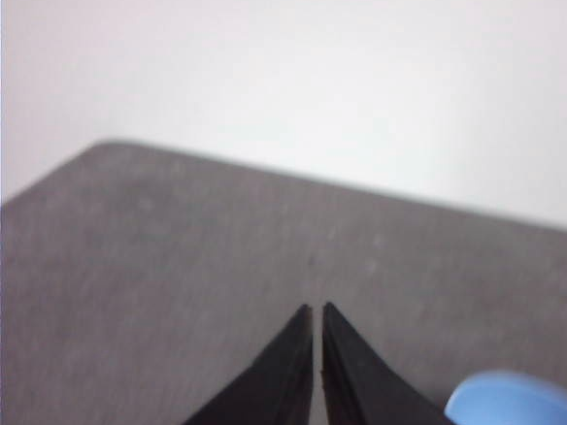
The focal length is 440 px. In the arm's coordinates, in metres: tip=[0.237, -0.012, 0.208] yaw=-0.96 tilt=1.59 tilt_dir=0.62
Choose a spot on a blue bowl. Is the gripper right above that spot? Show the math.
Blue bowl: pixel (492, 405)
Going straight down, the gripper lands: below the image
Gap right in the image: about 0.157 m
Gap up in the image: about 0.148 m
Image right, in the arm's axes = (cos(yaw), sin(yaw)) = (cos(-0.96), sin(-0.96)) = (0.574, -0.819)
Image up, in the arm's axes = (-sin(yaw), cos(yaw)) = (0.819, 0.574)
Move = gap right * image right + gap up * image up = 0.157 * (0.574, -0.819) + 0.148 * (0.819, 0.574) = (0.211, -0.044) m
Goal = tip + move = (0.237, -0.012) + (0.211, -0.044) = (0.448, -0.056) m
Distance to move = sqrt(0.211^2 + (-0.044)^2) = 0.216 m
Lined up (within 0.02 m)? 0.216 >= 0.02, so no
